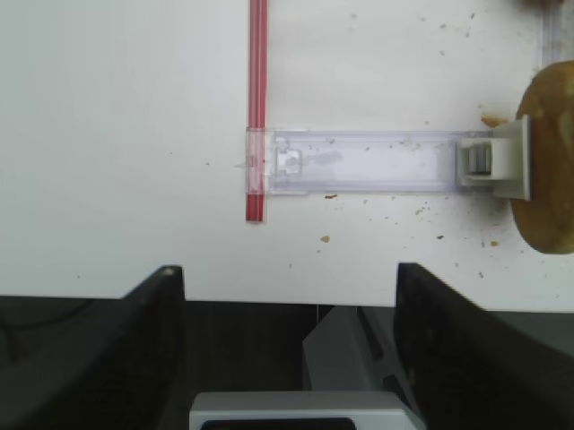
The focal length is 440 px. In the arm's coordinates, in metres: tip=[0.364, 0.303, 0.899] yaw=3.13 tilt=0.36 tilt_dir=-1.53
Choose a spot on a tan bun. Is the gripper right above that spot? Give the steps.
Tan bun: pixel (544, 219)
Going straight down, the gripper lands at: (291, 237)
Gap right in the image ~ 0.111 m
Gap up in the image ~ 0.015 m
Image right, in the arm's axes = (cos(yaw), sin(yaw)) = (cos(3.13), sin(3.13)) = (-1.000, 0.012)
Image up, in the arm's axes = (-sin(yaw), cos(yaw)) = (-0.012, -1.000)
Move = gap right * image right + gap up * image up = 0.111 * (-1.000, 0.012) + 0.015 * (-0.012, -1.000) = (-0.111, -0.014) m
Target = tip + move = (0.364, 0.303) + (-0.111, -0.014) = (0.253, 0.289) m
Length of the move = sqrt((-0.111)**2 + (-0.014)**2) = 0.112 m
Lined up (within 0.02 m)? 0.112 >= 0.02, so no
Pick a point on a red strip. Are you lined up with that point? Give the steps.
Red strip: pixel (256, 96)
Going straight down, the gripper lands at: (291, 237)
Gap right in the image ~ -0.020 m
Gap up in the image ~ 0.084 m
Image right, in the arm's axes = (cos(yaw), sin(yaw)) = (cos(3.13), sin(3.13)) = (-1.000, 0.012)
Image up, in the arm's axes = (-sin(yaw), cos(yaw)) = (-0.012, -1.000)
Move = gap right * image right + gap up * image up = -0.020 * (-1.000, 0.012) + 0.084 * (-0.012, -1.000) = (0.019, -0.084) m
Target = tip + move = (0.364, 0.303) + (0.019, -0.084) = (0.383, 0.219) m
Length of the move = sqrt(0.019**2 + (-0.084)**2) = 0.086 m
Lined up (within 0.02 m)? 0.086 >= 0.02, so no
